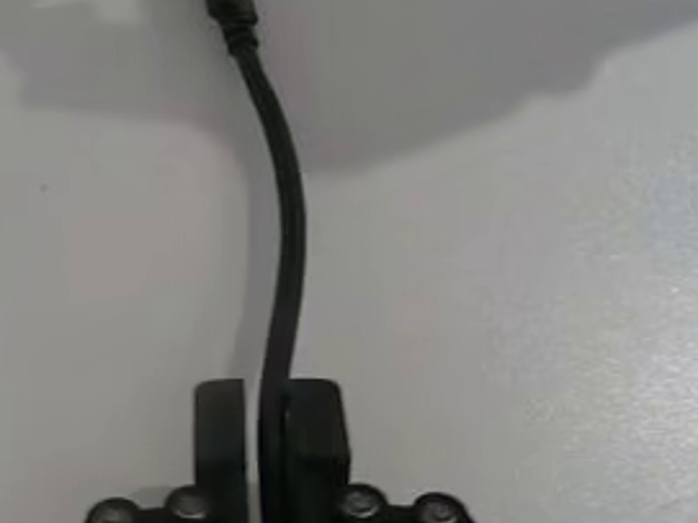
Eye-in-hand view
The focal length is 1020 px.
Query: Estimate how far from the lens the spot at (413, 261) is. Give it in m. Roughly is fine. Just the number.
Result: 0.20
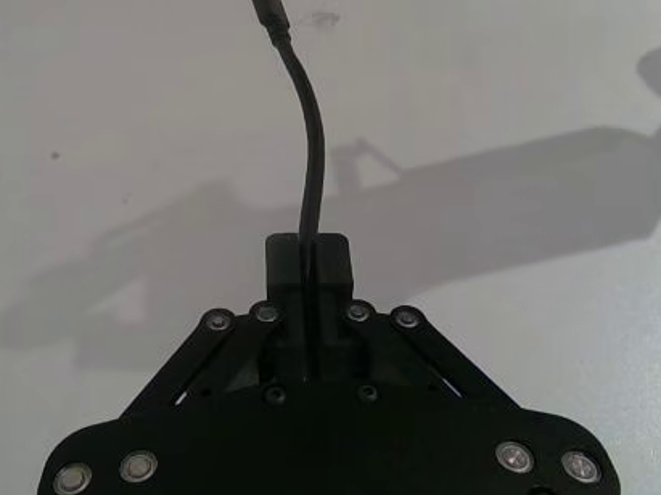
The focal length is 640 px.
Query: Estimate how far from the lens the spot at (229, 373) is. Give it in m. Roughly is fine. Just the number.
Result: 0.14
